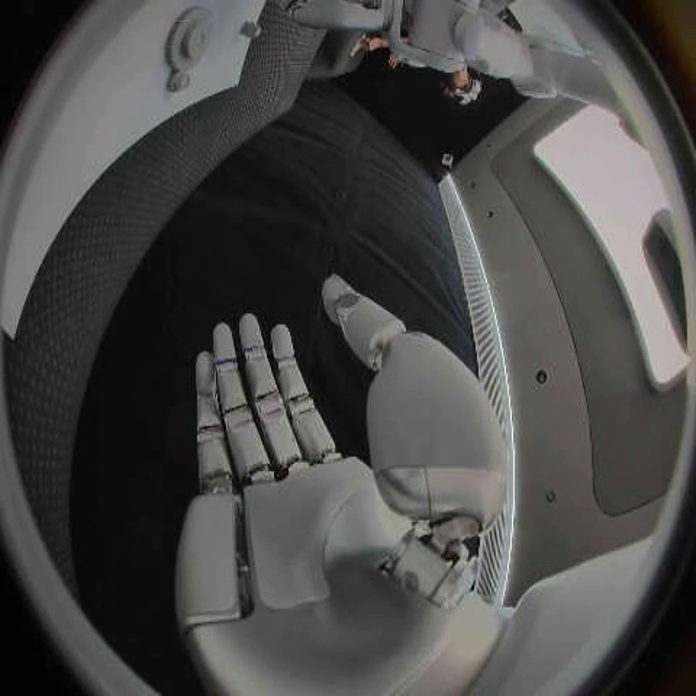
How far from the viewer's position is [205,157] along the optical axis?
22.4cm
